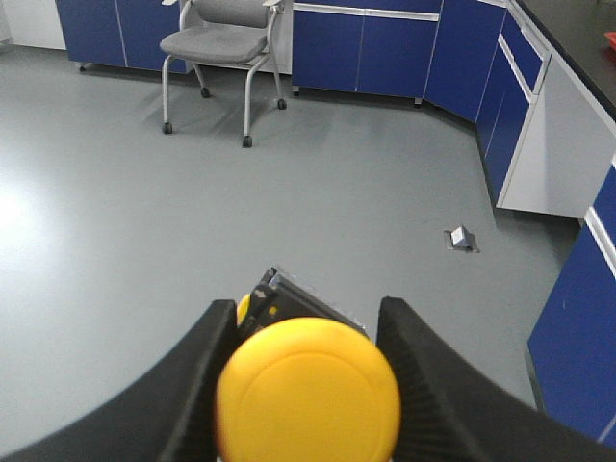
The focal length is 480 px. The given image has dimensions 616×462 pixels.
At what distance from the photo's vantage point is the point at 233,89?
9.861ft

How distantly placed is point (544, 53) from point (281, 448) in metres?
1.815

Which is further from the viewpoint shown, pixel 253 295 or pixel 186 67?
pixel 186 67

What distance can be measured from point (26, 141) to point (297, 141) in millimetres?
1325

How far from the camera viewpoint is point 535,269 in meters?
1.740

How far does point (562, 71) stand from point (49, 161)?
6.977 ft

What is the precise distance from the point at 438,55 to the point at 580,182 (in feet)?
3.853

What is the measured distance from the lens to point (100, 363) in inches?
52.85

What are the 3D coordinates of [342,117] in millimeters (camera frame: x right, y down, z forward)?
(196, -565, 2741)

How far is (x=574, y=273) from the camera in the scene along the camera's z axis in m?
1.129

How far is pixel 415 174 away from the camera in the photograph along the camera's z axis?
224.4 cm

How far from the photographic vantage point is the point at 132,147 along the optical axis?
2.346 m

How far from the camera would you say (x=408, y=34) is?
8.635ft

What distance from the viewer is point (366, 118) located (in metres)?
2.742

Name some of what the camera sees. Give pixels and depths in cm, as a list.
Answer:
- yellow-capped push-button switch [309,395]: 9.8 cm

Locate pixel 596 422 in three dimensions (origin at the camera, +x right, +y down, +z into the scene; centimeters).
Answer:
(56.5, 40.5, 94.4)

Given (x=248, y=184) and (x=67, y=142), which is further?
(x=67, y=142)

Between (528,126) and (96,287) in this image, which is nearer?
(96,287)
